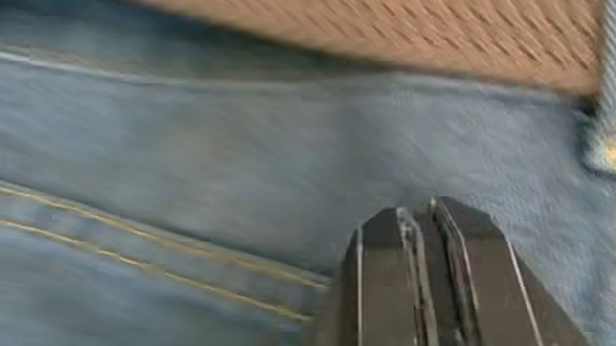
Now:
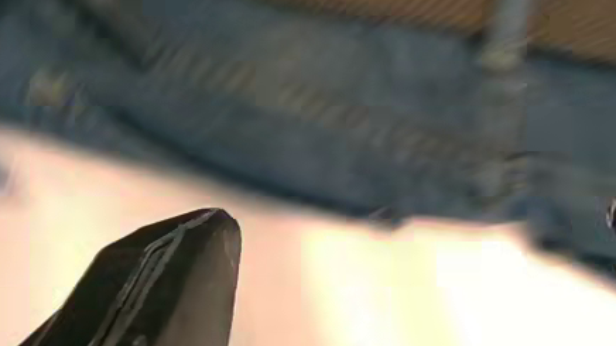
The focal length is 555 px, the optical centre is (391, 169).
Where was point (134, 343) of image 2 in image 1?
on the gripper
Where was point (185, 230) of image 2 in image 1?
on the gripper
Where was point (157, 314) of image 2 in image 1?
on the gripper
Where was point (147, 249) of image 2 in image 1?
on the gripper
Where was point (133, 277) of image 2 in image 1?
on the gripper
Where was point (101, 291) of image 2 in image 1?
on the gripper
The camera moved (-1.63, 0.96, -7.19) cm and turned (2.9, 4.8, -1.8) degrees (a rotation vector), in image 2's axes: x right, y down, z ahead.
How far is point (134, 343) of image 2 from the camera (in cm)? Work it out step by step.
In image 1: it moves with the camera, so can't triangulate
Depth by eye ≈ 6.0 cm
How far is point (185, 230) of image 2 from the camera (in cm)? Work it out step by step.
In image 1: it moves with the camera, so can't triangulate
Depth by eye ≈ 8.0 cm
